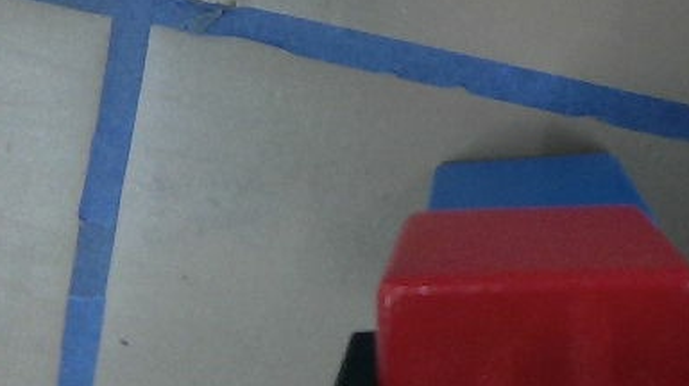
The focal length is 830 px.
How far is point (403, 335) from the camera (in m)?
0.126
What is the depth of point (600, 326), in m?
0.125
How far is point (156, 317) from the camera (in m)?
0.230
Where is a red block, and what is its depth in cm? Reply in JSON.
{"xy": [541, 347], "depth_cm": 12.5}
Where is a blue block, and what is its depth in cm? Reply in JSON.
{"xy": [537, 181], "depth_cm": 19.9}
